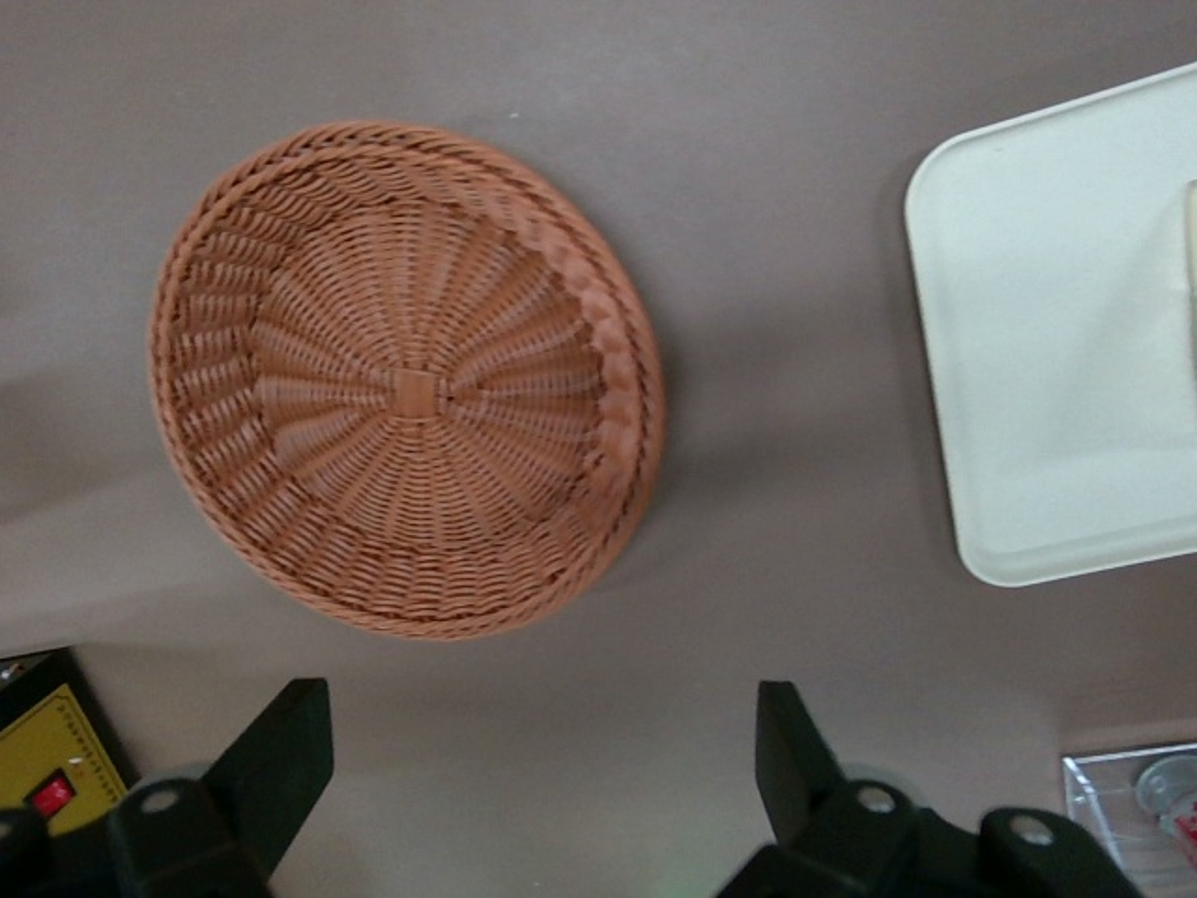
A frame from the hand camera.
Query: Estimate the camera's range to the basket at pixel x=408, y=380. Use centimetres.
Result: 43.7 cm
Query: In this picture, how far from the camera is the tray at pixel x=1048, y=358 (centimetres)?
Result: 40.5 cm
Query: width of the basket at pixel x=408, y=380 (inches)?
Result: 11.3 in
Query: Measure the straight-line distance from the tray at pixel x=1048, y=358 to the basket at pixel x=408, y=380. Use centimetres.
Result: 36.9 cm
